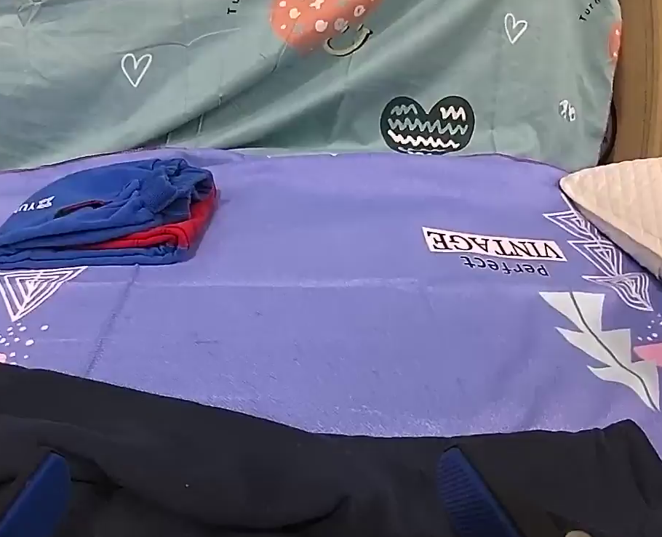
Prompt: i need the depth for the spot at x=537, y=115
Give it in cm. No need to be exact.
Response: About 66 cm from the camera.

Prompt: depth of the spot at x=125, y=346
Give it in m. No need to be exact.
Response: The spot at x=125, y=346 sits about 0.29 m away.

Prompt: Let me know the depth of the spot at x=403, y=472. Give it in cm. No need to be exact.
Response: Depth: 17 cm.

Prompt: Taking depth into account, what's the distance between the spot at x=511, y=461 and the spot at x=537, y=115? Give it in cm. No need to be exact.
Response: Estimated: 62 cm.

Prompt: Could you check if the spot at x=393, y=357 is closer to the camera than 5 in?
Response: No

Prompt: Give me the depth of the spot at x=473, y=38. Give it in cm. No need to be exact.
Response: Estimated at 60 cm.

